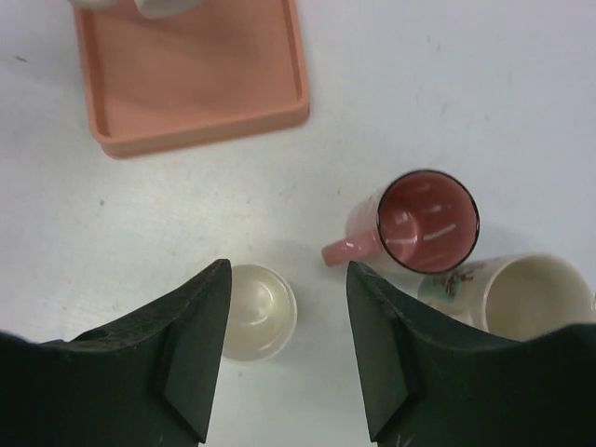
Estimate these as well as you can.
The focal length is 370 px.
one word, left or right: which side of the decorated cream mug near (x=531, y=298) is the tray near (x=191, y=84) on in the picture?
left
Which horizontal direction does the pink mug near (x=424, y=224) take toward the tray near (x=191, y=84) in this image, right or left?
left
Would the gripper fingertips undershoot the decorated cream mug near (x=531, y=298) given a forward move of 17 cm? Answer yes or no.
no
